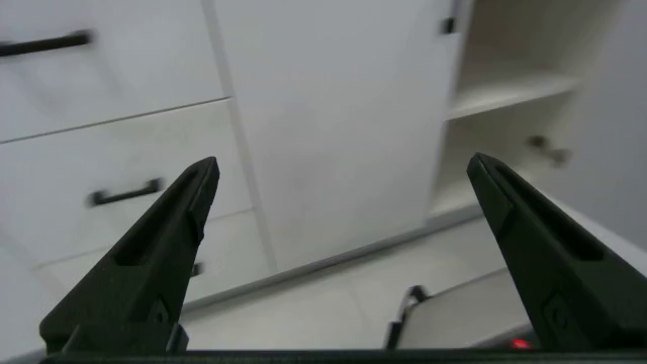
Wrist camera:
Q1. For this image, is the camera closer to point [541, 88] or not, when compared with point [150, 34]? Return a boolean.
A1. False

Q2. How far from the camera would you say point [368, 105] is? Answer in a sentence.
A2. Point [368, 105] lies at roughly 22.4 inches from the camera.

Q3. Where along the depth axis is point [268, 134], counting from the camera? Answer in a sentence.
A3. Point [268, 134] has a depth from the camera of 21.1 inches.

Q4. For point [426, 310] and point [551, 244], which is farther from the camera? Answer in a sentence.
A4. For point [426, 310] versus point [551, 244], the deeper object is point [426, 310].

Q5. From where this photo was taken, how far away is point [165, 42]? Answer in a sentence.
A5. Point [165, 42] is at a depth of 16.3 inches.

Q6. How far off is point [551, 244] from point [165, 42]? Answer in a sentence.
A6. A straight line from point [165, 42] to point [551, 244] would be 18.1 inches long.

